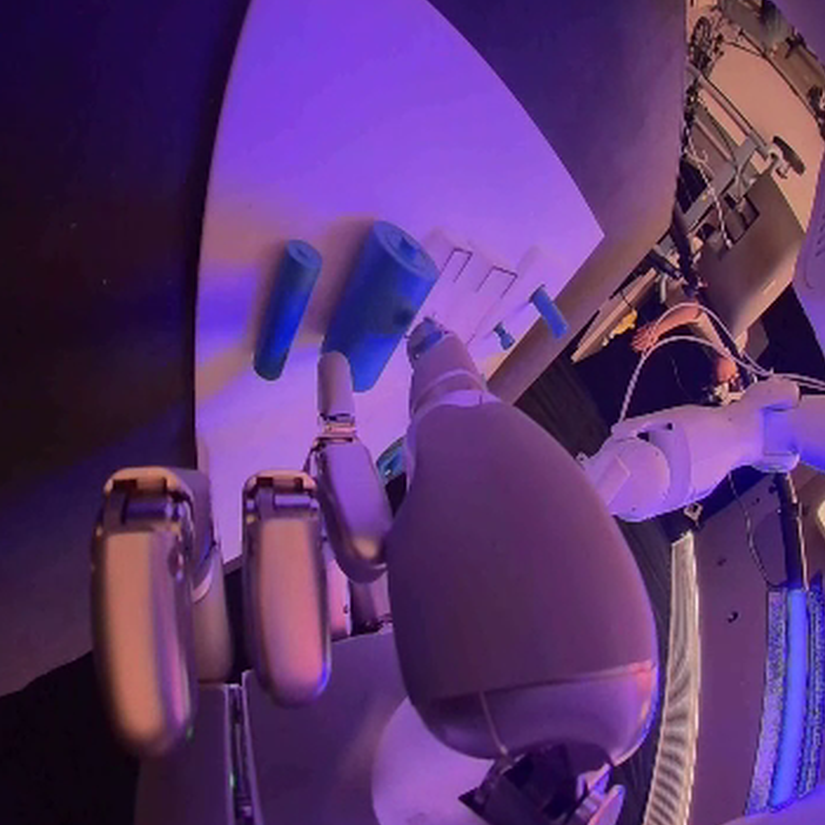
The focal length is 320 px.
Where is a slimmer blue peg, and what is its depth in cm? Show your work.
Location: (287, 304)
Edge pixels: (261, 377), (306, 244)
Span in the image = √((306 - 261)² + (377 - 244)²) = 140 px
Real span ≈ 4.8 cm
Depth = focal length × real span / span in the image = 320 × 4.8 / 140 = 11.0 cm
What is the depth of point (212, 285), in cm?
9.4
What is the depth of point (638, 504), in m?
0.329
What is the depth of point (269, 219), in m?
0.090
